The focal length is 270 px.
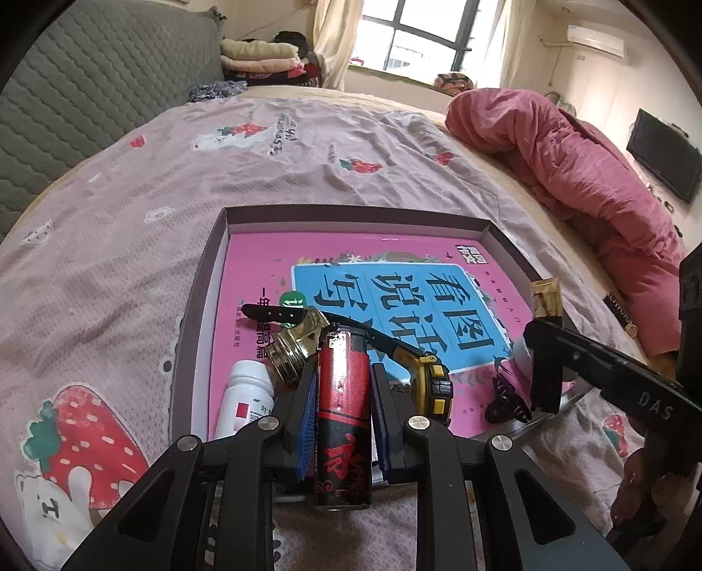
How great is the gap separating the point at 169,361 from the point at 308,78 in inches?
77.34

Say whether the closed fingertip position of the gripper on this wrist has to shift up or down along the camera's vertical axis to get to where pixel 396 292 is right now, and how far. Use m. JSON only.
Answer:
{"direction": "up", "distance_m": 0.042}

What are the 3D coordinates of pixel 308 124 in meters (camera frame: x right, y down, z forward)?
(-0.087, -0.398, 0.514)

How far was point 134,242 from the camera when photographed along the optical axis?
20.3 cm

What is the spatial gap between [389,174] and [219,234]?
0.990 feet

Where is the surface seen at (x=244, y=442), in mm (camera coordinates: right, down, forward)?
(-30, 42, 69)

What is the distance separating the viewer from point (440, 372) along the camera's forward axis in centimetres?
12.3

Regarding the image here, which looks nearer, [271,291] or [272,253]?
[271,291]

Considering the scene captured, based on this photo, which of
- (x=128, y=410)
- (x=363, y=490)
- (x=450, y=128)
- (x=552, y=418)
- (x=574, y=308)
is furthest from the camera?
(x=450, y=128)

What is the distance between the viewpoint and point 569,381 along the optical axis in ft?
0.456

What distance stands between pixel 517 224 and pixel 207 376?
1.545 feet

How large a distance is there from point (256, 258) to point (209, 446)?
6.96 inches

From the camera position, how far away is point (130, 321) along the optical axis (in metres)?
0.155

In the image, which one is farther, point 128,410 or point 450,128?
point 450,128

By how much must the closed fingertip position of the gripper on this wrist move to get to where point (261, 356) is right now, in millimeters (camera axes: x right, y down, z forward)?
(-53, 0, 32)

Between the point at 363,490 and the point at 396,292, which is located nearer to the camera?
the point at 363,490

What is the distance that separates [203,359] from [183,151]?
1.365 feet

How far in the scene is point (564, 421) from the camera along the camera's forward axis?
0.526 feet

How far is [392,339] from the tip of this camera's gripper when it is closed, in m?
0.033

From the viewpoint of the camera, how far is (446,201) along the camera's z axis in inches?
14.88

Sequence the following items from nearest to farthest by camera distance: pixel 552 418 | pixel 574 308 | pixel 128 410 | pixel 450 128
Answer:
pixel 128 410, pixel 552 418, pixel 574 308, pixel 450 128

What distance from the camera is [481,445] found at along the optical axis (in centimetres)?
7.1

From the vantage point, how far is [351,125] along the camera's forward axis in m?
0.550

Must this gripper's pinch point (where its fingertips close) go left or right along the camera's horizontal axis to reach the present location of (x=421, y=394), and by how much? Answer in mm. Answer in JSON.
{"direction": "right", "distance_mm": 36}

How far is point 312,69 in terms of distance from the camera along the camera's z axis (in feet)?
5.188

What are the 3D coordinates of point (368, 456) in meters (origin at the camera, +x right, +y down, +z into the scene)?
(0.009, 0.061, 0.094)

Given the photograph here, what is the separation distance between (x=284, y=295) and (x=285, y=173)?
0.732 feet
